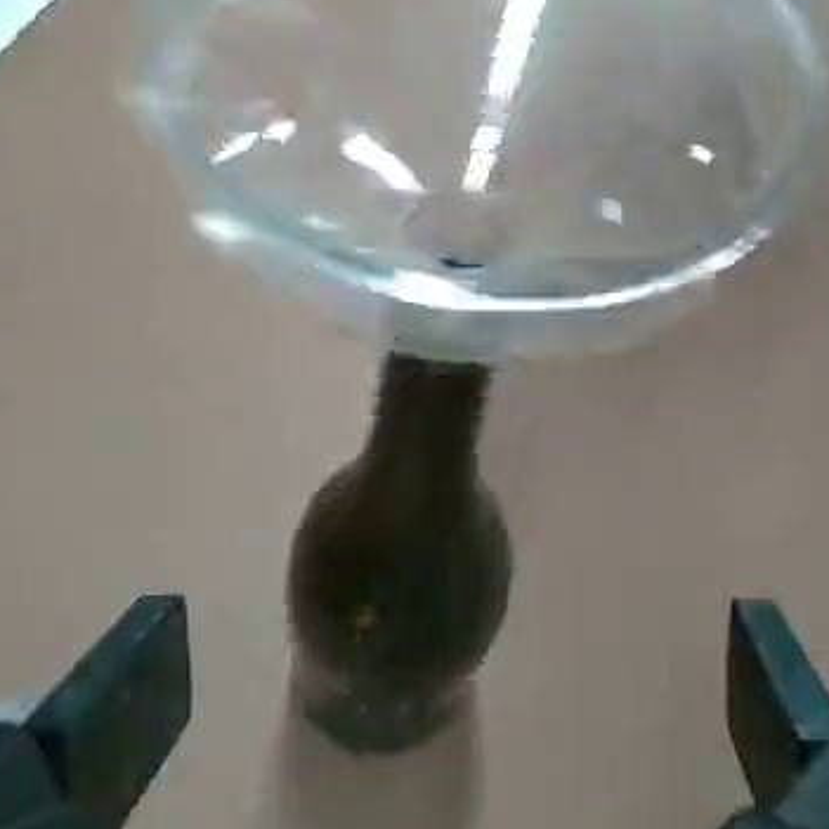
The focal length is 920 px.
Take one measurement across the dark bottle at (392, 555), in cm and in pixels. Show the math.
Actual span: about 7.9 cm
Endpoints: (294, 543), (512, 570)
Span in the image = sqrt((512 - 294)^2 + (570 - 543)^2) = 220 px
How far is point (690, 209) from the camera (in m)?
0.17
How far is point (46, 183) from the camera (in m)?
0.60
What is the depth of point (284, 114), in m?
0.18
